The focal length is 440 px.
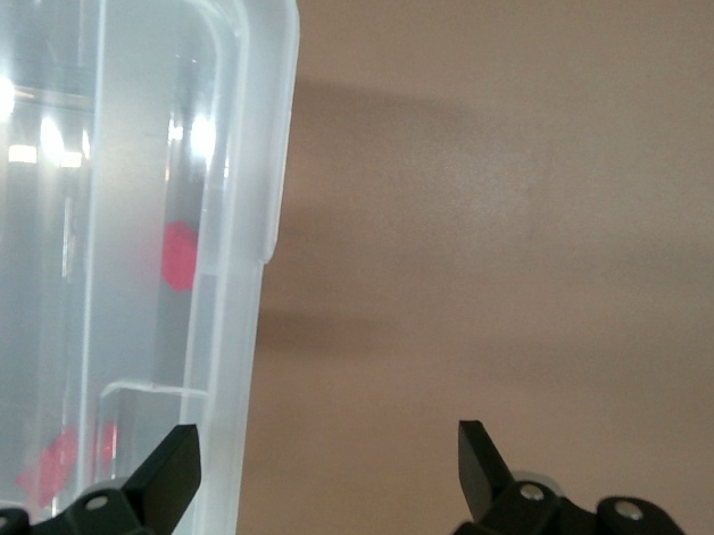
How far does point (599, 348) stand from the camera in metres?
0.346

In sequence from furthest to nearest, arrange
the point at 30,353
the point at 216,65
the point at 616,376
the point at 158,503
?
1. the point at 616,376
2. the point at 30,353
3. the point at 216,65
4. the point at 158,503

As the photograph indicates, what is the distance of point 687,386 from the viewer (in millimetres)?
352

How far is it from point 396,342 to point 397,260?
0.064 metres

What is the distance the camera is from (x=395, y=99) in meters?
0.316

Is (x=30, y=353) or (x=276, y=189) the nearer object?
(x=276, y=189)

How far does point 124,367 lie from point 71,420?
0.167 feet

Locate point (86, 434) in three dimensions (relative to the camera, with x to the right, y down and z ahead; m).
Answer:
(-0.174, 0.108, 0.281)

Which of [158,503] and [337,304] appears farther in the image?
[337,304]

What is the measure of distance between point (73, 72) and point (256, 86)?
17.5 centimetres

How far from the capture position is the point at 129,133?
25.8 cm

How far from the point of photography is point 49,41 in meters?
0.250

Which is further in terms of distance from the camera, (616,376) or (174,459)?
(616,376)

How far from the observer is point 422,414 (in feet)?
1.155

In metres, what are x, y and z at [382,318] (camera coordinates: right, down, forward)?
(0.020, 0.039, 0.340)

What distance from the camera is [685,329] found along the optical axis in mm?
345

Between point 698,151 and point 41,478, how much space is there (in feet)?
1.696

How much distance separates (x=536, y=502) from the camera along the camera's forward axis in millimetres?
99

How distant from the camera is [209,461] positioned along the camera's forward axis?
0.534 ft

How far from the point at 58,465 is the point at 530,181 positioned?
38.0 centimetres

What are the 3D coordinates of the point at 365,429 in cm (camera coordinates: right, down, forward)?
(0.7, 13.1, 35.3)

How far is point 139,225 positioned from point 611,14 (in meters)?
0.352

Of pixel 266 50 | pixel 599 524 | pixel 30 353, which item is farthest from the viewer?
pixel 30 353
